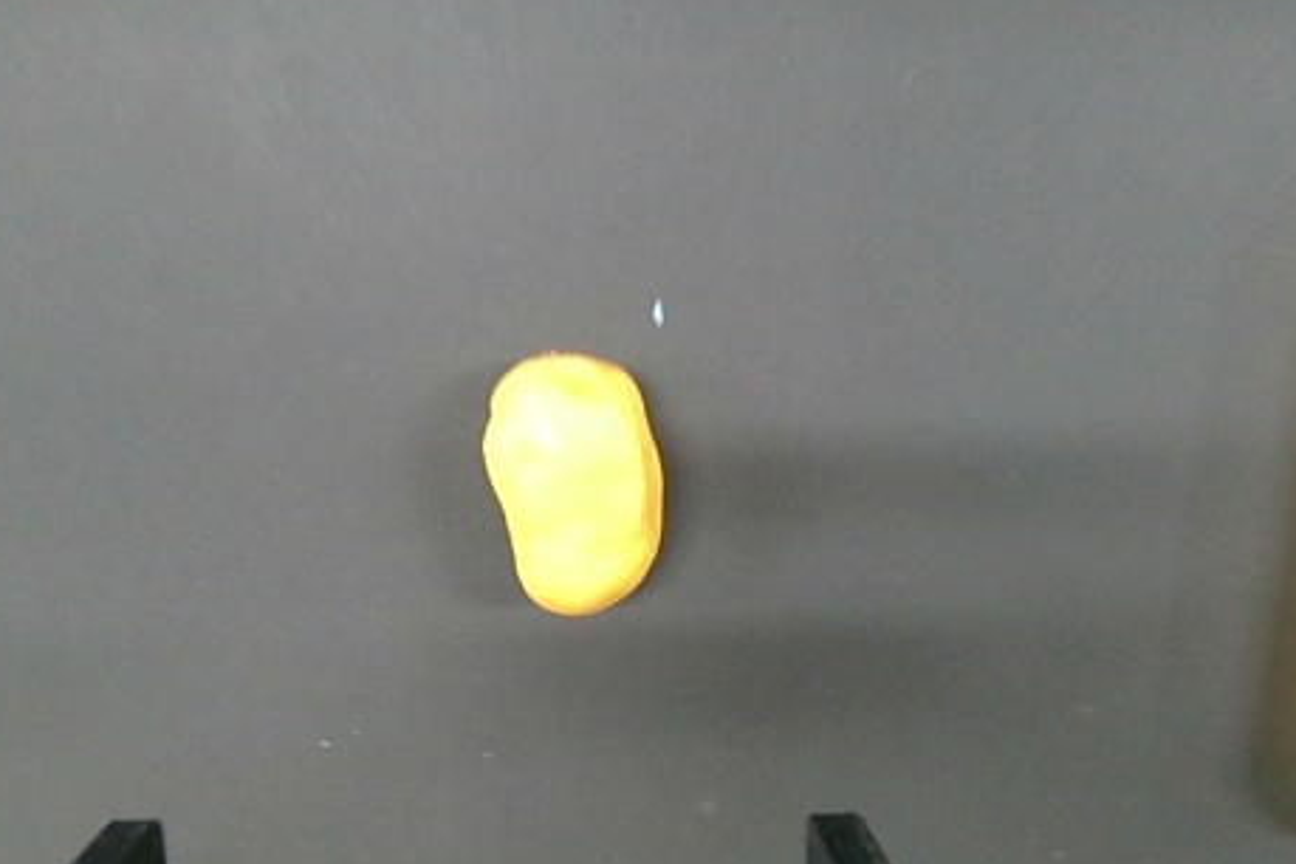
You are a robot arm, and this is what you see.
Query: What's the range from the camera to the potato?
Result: 37.6 centimeters
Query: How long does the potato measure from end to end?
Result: 9.4 centimeters
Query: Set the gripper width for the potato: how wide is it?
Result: 6.0 centimeters
